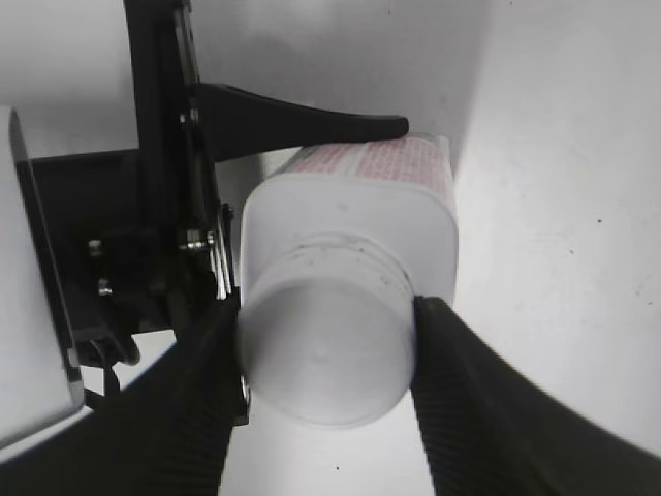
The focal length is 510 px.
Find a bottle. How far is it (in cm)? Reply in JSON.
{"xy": [349, 235], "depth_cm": 11.9}
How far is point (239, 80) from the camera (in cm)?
21.5
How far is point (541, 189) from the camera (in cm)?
20.8
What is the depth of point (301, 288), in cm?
10.4
